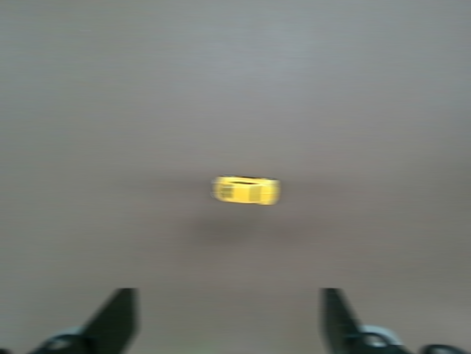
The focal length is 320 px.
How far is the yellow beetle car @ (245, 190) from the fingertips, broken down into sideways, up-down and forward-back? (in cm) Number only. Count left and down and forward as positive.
-0.2, -0.1, 39.2

